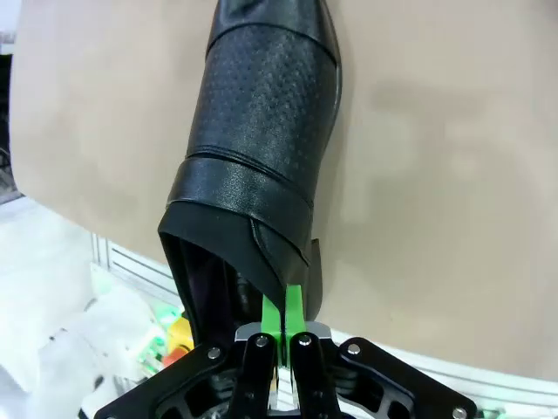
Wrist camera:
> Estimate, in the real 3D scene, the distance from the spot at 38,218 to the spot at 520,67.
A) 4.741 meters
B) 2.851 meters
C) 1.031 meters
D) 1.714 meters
D
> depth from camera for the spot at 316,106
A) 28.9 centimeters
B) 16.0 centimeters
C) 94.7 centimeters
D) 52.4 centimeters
B
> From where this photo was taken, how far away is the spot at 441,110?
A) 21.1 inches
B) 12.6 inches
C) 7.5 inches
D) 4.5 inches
C
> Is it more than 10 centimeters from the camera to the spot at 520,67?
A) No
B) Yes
B
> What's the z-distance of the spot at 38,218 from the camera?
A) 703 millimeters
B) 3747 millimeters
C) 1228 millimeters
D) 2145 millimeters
C
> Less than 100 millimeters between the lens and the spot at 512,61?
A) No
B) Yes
A
